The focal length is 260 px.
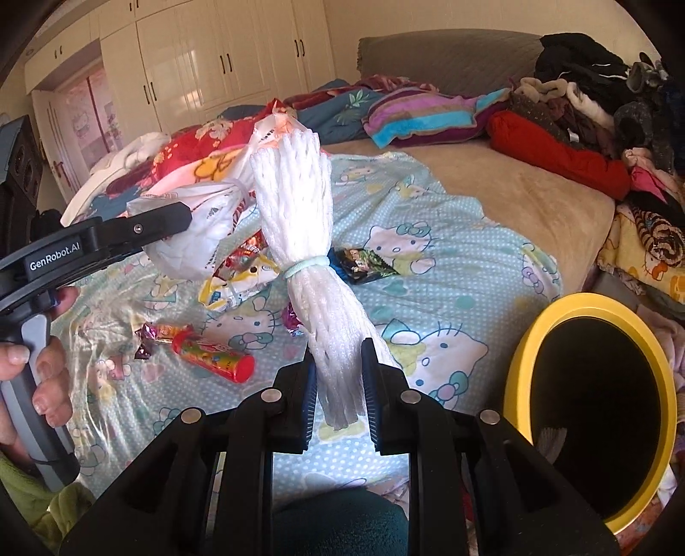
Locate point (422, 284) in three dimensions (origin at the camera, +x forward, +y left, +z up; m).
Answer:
(0.292, -0.094, -0.003)

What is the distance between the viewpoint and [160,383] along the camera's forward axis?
22.6cm

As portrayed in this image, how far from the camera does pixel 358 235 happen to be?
37.9 centimetres

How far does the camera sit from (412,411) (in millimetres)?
71

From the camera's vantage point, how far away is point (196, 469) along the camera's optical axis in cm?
4.6

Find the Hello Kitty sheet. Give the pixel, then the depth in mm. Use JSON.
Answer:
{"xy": [470, 257], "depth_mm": 299}

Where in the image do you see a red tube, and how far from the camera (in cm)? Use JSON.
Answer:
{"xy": [214, 355], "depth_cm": 21.8}

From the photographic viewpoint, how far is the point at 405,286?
0.295 metres

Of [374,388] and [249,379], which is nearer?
[374,388]

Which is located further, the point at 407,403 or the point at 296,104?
the point at 296,104

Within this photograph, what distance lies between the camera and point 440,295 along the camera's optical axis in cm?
27.5

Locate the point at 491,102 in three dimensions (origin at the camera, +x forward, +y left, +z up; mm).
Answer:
(629, -515, 612)

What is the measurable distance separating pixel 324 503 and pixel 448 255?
298 millimetres

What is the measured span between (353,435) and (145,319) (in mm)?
334

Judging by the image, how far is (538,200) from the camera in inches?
16.32

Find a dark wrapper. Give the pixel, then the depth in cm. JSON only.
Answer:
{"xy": [368, 262], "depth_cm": 30.6}

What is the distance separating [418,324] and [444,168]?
0.472 meters

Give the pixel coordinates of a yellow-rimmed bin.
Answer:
[594, 304]

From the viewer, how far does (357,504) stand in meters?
0.148

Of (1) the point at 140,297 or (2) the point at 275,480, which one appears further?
(1) the point at 140,297

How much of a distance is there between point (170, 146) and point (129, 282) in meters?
0.642

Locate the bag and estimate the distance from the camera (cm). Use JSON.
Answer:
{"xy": [200, 231], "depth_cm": 15.3}
